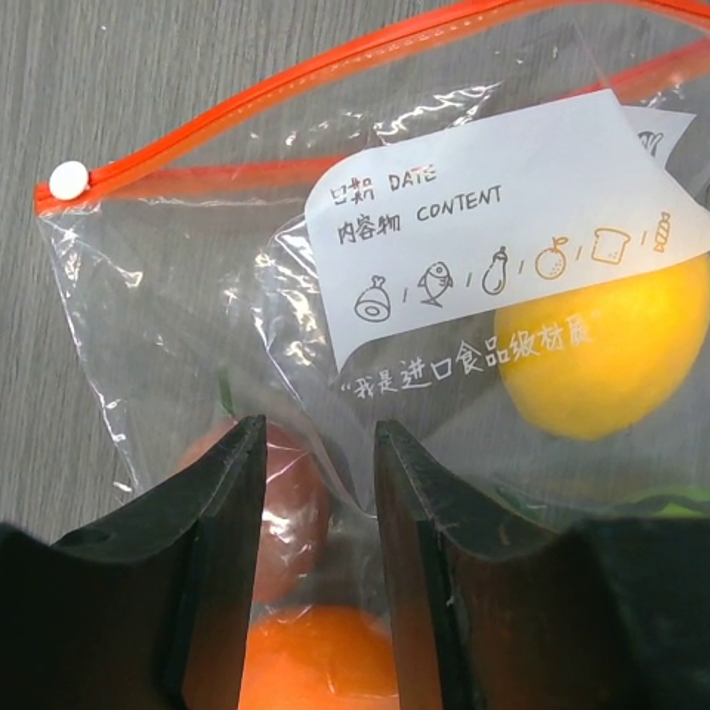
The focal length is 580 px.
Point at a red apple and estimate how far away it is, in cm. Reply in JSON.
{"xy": [296, 511], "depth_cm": 20.9}
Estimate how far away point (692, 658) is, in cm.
3.0
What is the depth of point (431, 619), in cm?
6.7
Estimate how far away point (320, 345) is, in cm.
24.1
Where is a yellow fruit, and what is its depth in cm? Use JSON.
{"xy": [605, 351], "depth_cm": 17.5}
